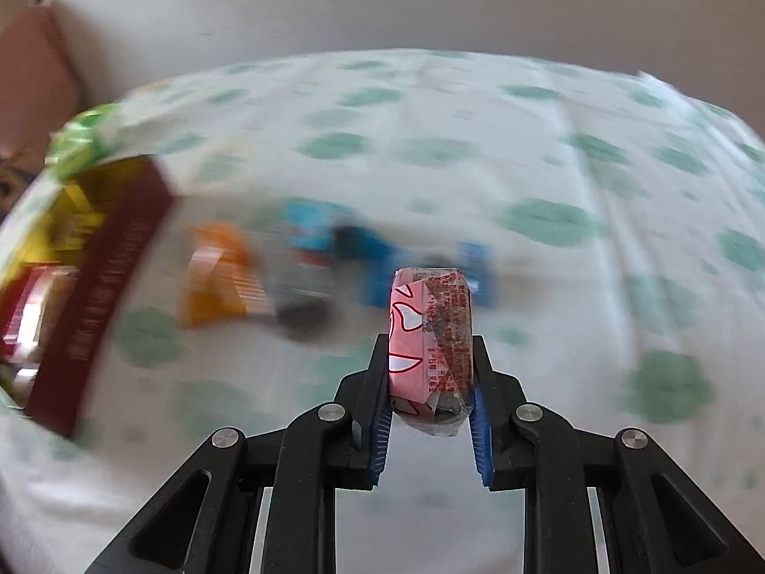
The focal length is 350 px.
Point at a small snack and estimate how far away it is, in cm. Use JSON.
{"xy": [431, 365], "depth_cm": 9.5}
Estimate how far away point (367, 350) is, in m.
0.171
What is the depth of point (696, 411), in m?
0.136
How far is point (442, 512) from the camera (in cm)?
12.0
